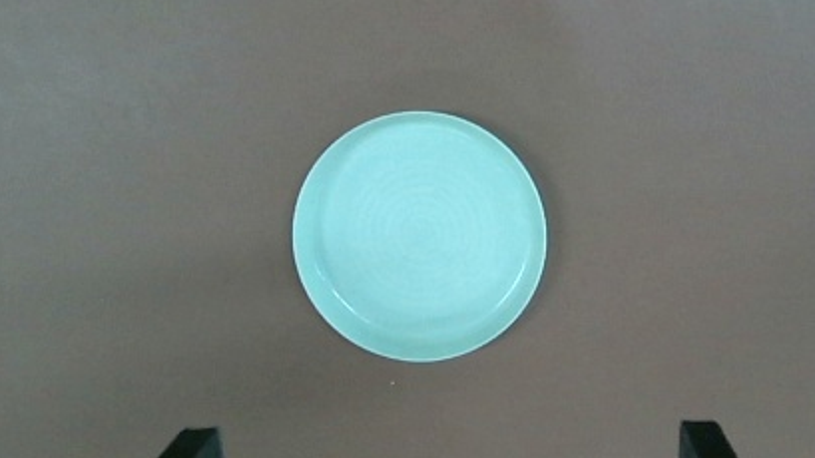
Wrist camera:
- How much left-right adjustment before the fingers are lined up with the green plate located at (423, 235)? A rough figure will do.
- Left by 5 cm
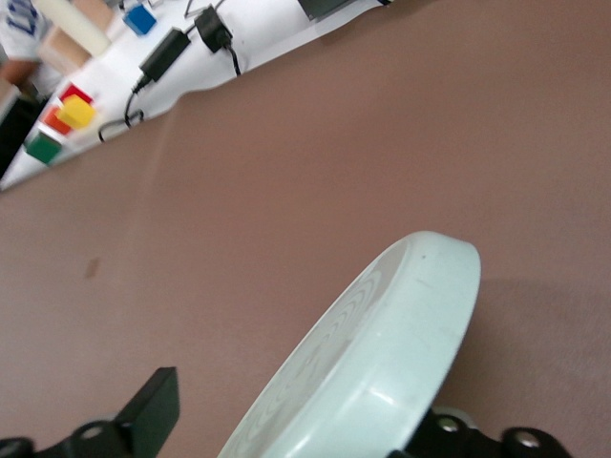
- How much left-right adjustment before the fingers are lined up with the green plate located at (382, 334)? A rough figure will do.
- Right by 3 cm
